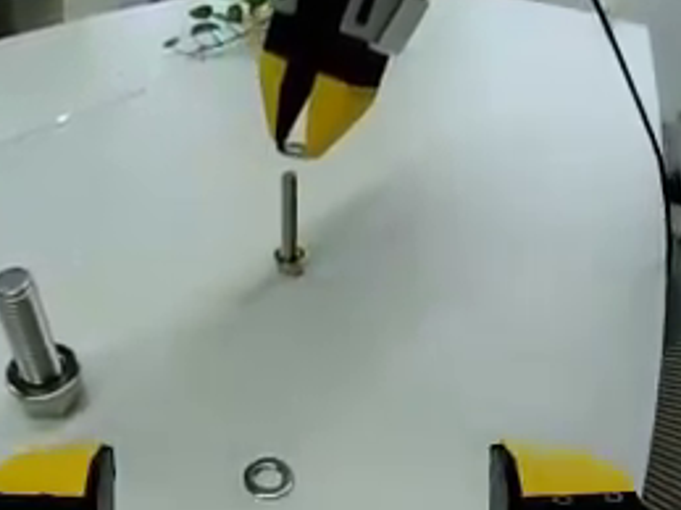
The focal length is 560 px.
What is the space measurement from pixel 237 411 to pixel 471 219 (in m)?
0.228

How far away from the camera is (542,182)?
45.1 cm

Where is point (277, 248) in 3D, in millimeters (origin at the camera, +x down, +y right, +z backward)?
(-4, -39, -342)

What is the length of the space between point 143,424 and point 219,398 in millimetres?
36

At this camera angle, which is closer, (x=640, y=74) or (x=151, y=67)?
(x=151, y=67)

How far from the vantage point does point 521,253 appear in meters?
0.354

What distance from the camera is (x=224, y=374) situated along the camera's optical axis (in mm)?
249

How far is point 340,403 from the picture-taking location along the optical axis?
0.240 m

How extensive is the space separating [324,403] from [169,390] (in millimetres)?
70

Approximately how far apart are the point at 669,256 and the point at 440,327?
0.209 m

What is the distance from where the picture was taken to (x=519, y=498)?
0.303 ft

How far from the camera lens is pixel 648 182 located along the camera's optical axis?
18.52 inches

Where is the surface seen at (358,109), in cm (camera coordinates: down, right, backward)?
(-6.8, 0.9, -25.3)

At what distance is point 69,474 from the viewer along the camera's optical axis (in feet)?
0.298

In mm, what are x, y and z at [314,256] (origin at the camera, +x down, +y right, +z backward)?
(1, -16, -338)

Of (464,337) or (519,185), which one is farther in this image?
(519,185)

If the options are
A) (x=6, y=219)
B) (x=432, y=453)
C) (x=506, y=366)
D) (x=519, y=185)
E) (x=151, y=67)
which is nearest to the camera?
(x=432, y=453)

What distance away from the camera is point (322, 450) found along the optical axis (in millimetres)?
217

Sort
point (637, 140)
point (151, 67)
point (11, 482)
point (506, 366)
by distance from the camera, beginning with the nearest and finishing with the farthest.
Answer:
1. point (11, 482)
2. point (506, 366)
3. point (637, 140)
4. point (151, 67)

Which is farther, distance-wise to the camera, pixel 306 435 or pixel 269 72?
pixel 269 72

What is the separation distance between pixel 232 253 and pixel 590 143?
0.411 metres

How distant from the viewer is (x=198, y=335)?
10.63 inches

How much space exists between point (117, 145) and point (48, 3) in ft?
10.530
